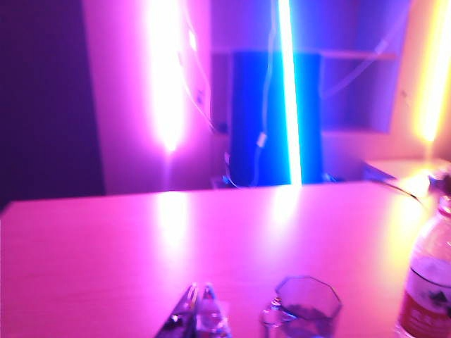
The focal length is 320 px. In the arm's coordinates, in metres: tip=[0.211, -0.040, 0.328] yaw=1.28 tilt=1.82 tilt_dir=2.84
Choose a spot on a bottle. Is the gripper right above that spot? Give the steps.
Bottle: pixel (425, 313)
Spot straight below the gripper: below the image
Offset right in the image ≈ 0.256 m
Offset up in the image ≈ 0.265 m
Image right, in the arm's axes = (cos(yaw), sin(yaw)) = (cos(1.28), sin(1.28)) = (0.287, 0.958)
Image up, in the arm's axes = (-sin(yaw), cos(yaw)) = (-0.958, 0.287)
Move = offset right × image right + offset up × image up = 0.256 × (0.287, 0.958) + 0.265 × (-0.958, 0.287) = (-0.180, 0.321) m
New position = tip + move = (0.211, -0.040) + (-0.180, 0.321) = (0.031, 0.281) m
Length of the move = √((-0.180)² + 0.321²) = 0.368 m
Lined up (within 0.02 m)? 0.368 ≥ 0.02, so no
